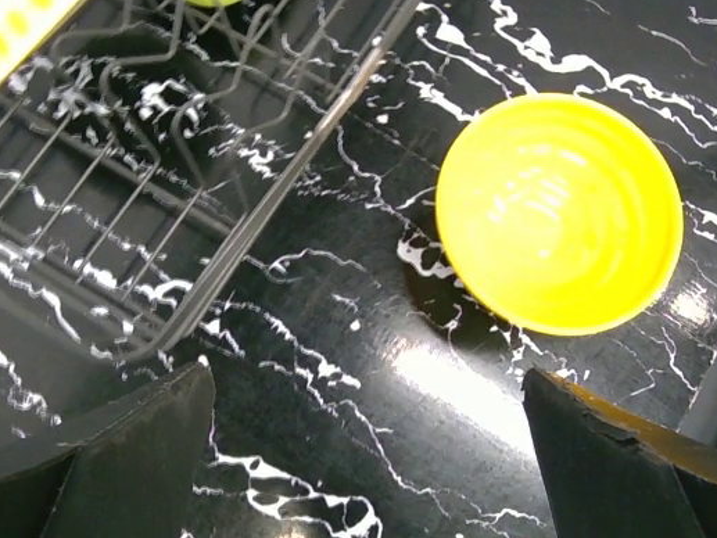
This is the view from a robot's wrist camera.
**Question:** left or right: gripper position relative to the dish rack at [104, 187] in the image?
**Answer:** Right

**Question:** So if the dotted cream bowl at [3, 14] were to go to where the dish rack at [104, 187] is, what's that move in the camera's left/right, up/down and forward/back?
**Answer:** Right by 0.002 meters / down by 0.058 meters / forward by 0.087 meters

